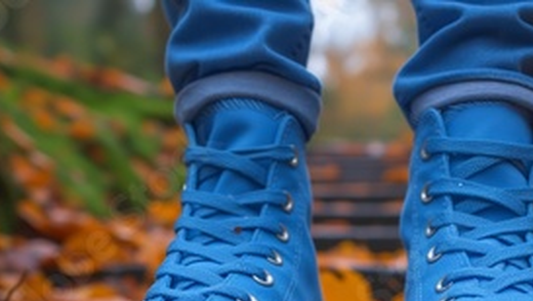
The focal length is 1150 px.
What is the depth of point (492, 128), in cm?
56.7
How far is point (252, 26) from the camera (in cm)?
58.7
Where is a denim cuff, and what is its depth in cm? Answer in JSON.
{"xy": [492, 92], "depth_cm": 56.5}
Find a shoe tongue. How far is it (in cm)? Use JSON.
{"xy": [494, 171], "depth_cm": 56.6}
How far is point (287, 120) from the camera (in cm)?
59.4
